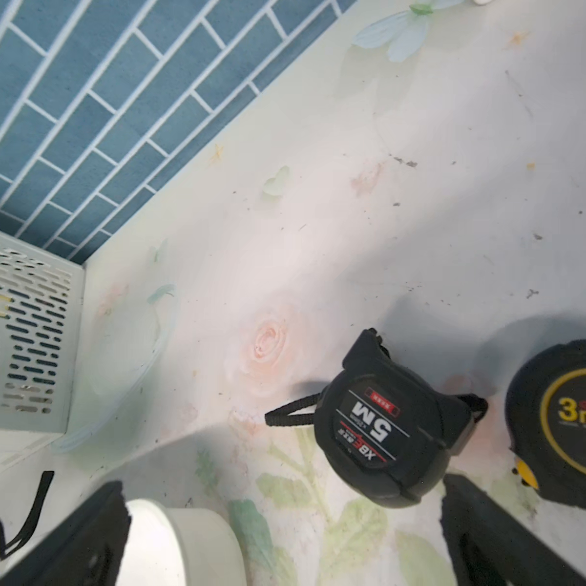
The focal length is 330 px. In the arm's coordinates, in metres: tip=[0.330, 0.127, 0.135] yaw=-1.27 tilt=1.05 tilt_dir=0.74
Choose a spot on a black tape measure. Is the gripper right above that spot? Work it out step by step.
Black tape measure: at (389, 428)
Spot straight below the gripper: (380, 486)
Offset right in the picture ~ 0.006 m
Offset up in the picture ~ 0.024 m
Picture right, in the arm's axes = (cos(yaw), sin(yaw)) = (cos(-1.27), sin(-1.27)) = (0.296, -0.955)
Picture up, in the arm's axes = (-sin(yaw), cos(yaw)) = (0.955, 0.296)
Move = offset right * picture right + offset up * picture up = 0.006 * (0.296, -0.955) + 0.024 * (0.955, 0.296) = (0.025, 0.001) m
Target = tip + move = (0.330, 0.127) + (0.025, 0.001) = (0.355, 0.128) m
Distance to move = sqrt(0.025**2 + 0.001**2) = 0.025 m
Lined up (within 0.02 m)? 0.025 >= 0.02, so no
